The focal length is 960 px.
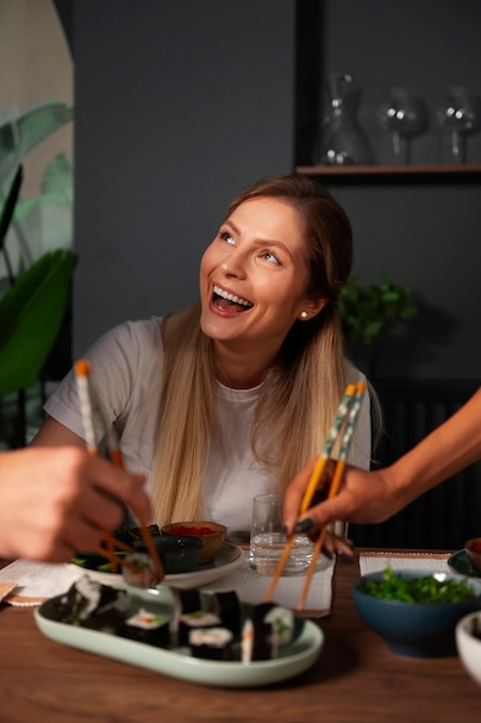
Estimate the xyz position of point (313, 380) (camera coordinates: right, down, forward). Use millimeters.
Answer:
(162, 42, 2130)

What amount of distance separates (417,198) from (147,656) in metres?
2.94

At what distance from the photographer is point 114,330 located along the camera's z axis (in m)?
2.13

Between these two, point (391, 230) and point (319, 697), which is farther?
point (391, 230)

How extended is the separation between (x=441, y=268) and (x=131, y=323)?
1886 millimetres

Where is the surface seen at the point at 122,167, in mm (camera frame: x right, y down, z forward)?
(-440, -720, 3570)

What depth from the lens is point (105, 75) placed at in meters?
3.55

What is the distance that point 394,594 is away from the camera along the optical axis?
117 cm

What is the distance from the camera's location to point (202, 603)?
1137mm

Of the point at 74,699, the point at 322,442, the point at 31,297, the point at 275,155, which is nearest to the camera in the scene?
the point at 74,699

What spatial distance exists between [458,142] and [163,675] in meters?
2.93

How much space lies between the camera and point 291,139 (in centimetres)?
349

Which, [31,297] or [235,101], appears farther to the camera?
[235,101]

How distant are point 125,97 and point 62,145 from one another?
517 millimetres

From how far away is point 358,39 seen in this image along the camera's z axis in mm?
3735

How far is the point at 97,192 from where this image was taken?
3594mm

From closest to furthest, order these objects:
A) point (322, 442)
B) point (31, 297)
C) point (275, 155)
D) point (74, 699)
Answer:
point (74, 699), point (31, 297), point (322, 442), point (275, 155)

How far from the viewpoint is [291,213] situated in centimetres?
212

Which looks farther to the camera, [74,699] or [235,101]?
[235,101]

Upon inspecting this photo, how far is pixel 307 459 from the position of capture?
79.2 inches

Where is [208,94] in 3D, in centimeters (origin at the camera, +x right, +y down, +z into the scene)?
(-12, -97, 352)

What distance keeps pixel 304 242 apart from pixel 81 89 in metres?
1.77

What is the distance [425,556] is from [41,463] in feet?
2.96
